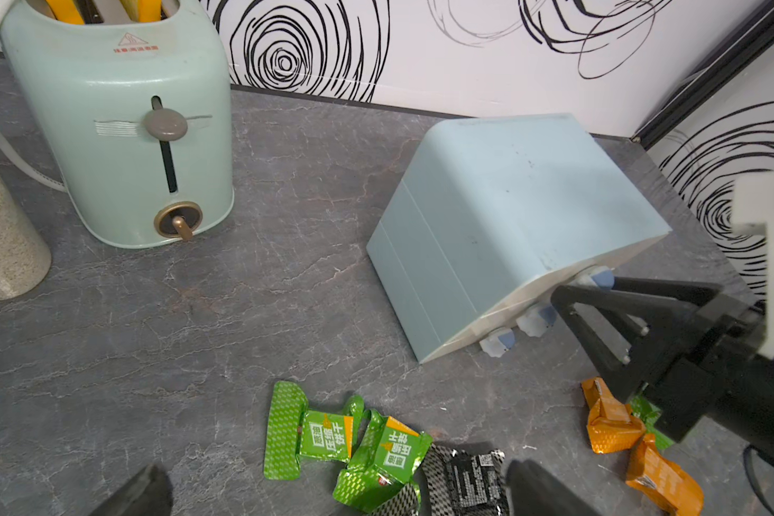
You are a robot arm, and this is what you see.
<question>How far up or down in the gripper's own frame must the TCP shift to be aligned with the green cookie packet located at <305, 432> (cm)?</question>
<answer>13.9 down</answer>
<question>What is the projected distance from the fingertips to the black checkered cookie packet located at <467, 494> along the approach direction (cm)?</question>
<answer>11.9</answer>
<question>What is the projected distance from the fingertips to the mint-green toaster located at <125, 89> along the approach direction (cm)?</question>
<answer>17.1</answer>
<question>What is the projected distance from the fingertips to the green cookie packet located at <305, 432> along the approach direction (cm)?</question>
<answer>13.3</answer>
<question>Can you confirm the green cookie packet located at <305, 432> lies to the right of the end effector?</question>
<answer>No</answer>
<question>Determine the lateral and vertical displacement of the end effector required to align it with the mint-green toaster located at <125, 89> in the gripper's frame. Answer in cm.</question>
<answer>12.6 to the left, then 8.6 up</answer>
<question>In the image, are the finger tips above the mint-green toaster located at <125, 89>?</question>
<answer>No</answer>
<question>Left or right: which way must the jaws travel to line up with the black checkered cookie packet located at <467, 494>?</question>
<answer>right</answer>
